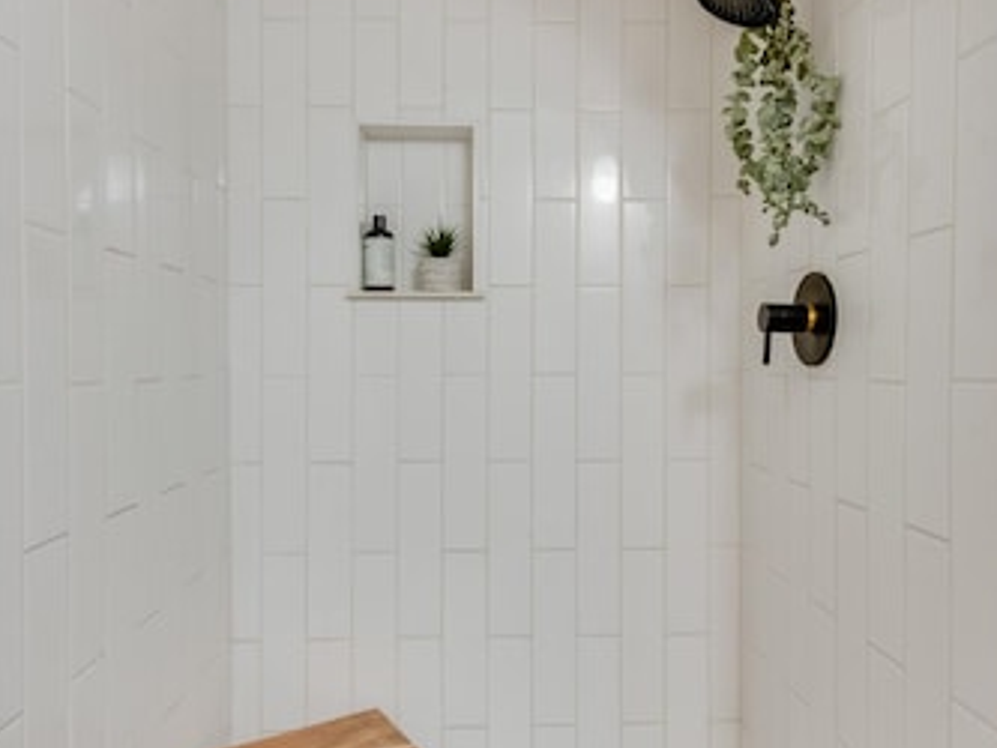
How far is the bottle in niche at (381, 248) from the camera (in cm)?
179.3
